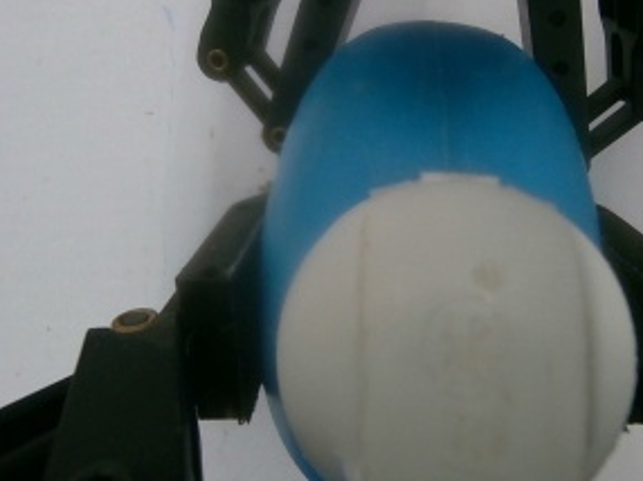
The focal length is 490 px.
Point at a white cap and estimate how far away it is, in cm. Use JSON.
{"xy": [457, 338], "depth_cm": 5.5}
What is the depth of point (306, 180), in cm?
7.6
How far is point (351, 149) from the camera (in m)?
0.073
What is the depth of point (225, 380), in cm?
7.7
